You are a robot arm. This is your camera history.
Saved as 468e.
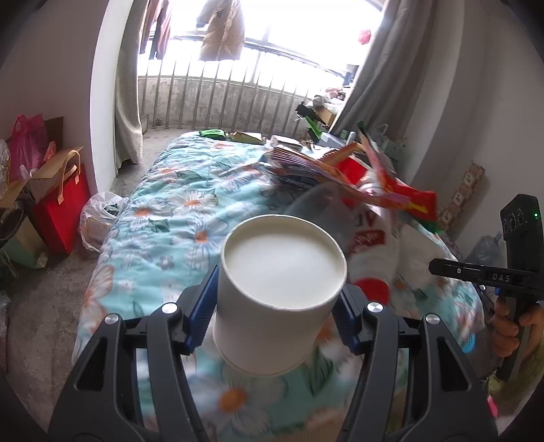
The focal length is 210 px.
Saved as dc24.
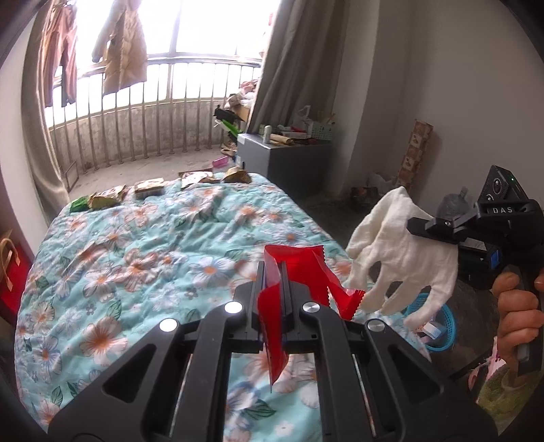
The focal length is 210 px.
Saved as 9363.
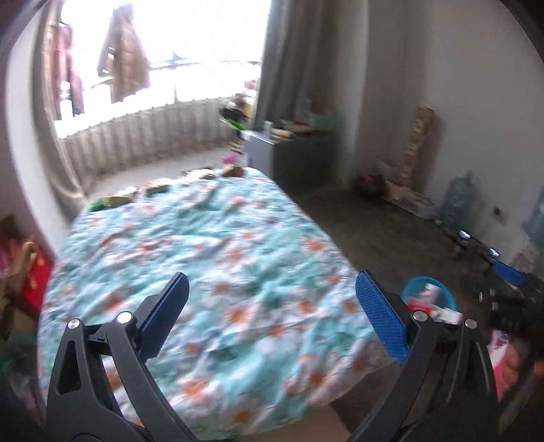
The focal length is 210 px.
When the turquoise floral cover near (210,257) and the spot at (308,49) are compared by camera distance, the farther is the spot at (308,49).
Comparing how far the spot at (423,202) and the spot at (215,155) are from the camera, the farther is the spot at (215,155).
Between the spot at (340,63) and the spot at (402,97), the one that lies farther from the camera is the spot at (402,97).
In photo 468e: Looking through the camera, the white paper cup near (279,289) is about 7.2 centimetres away.
